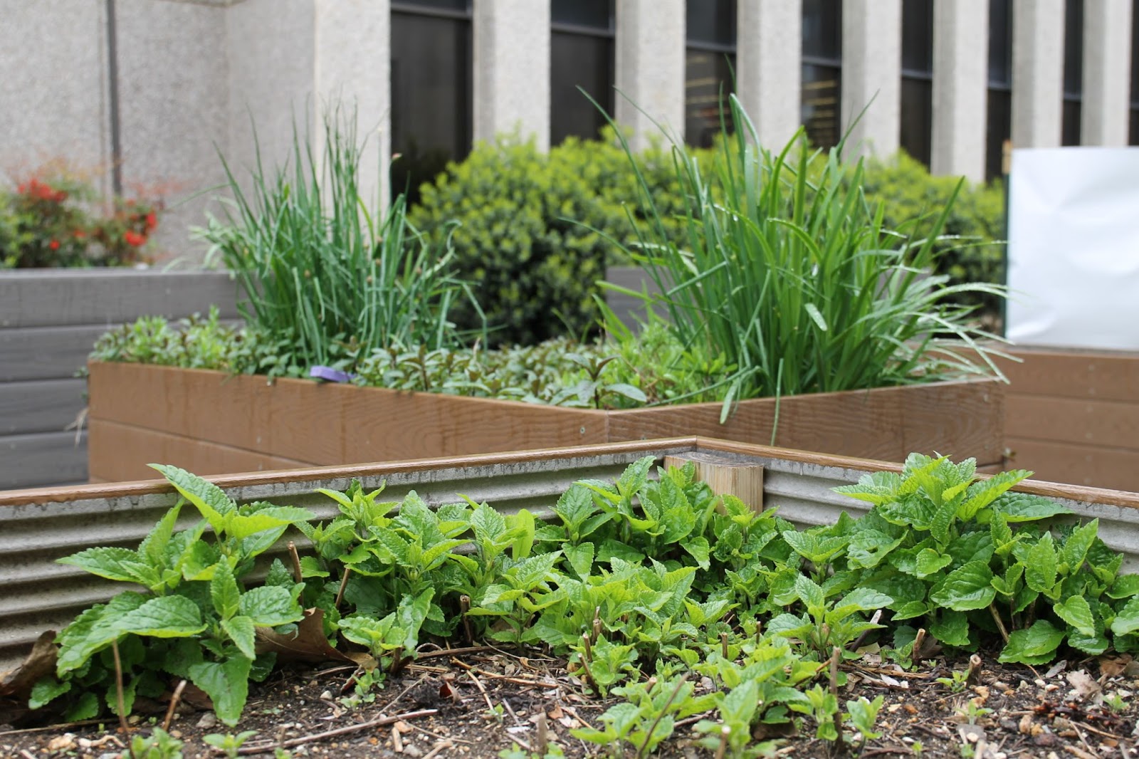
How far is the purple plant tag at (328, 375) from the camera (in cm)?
337.7
